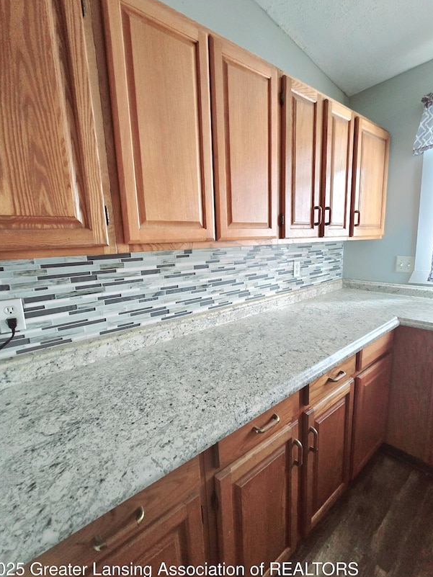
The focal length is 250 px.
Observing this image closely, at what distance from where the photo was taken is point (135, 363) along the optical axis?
94cm

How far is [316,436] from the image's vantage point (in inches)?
38.4

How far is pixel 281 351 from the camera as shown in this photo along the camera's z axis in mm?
996

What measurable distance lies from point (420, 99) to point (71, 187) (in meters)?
2.23

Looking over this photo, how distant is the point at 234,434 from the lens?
699 mm

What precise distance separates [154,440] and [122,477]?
10cm

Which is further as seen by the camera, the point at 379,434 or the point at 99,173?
the point at 379,434

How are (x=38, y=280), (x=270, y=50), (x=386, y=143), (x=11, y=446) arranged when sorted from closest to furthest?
(x=11, y=446) < (x=38, y=280) < (x=270, y=50) < (x=386, y=143)

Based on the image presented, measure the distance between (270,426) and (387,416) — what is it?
1.20 metres

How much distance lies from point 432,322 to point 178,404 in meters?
1.36

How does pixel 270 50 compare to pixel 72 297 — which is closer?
pixel 72 297

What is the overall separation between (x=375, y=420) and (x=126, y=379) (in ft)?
4.59

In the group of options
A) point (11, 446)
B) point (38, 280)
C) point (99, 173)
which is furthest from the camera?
point (38, 280)

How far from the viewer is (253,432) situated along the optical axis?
2.44 ft

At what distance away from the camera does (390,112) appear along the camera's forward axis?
1.81 meters

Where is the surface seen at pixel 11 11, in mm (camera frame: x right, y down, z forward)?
(-450, -607, 557)

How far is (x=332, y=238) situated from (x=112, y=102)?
4.17 feet

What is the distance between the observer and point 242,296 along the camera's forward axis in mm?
1460

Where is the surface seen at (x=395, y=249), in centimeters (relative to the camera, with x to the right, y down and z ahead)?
(134, -29, 190)

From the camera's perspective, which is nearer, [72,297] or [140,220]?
[140,220]

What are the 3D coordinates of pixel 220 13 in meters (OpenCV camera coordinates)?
(0.02, -1.26, 1.17)

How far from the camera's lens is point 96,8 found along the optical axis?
0.66 meters

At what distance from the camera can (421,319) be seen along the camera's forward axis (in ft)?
4.43
